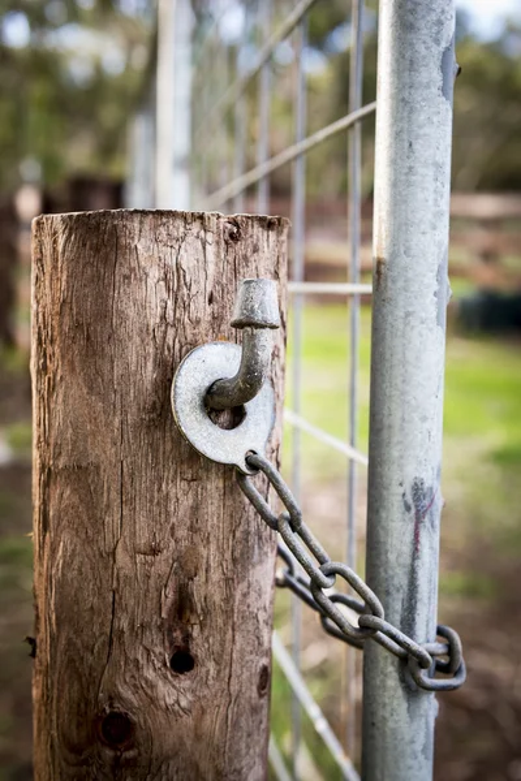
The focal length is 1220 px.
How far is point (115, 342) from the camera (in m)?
0.552
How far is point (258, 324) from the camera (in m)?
0.520
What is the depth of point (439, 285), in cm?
58.4
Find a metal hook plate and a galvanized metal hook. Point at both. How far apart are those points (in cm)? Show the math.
Metal hook plate: at (198, 413), depth: about 54.8 cm
Galvanized metal hook: at (253, 344), depth: about 52.8 cm
Gap across the image: about 3.9 cm
Depth gap = 54.8 - 52.8 = 2.0 cm
Total distance = sqrt(gap across the image^2 + depth gap^2) = sqrt(3.9^2 + 2.0^2) = 4.4 cm
